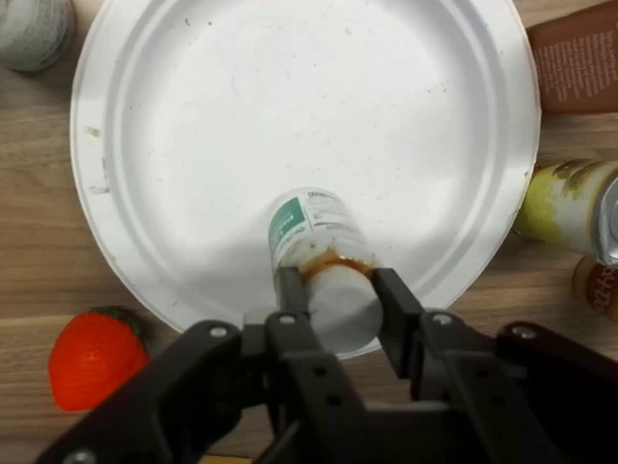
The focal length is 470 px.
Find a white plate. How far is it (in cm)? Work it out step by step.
Position in the image: (302, 116)
Opposite edges: (72, 165), (533, 165)
Size in pixels = 533 - 72 = 461 px
Physical size: about 22.0 cm
Distance = focal length * physical size / size in pixels = 470 * 22.0 / 461 = 22.4 cm
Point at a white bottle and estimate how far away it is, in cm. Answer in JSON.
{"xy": [322, 234], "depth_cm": 18.2}
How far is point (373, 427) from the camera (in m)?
0.082
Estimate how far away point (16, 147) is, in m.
0.227
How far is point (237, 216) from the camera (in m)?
0.242
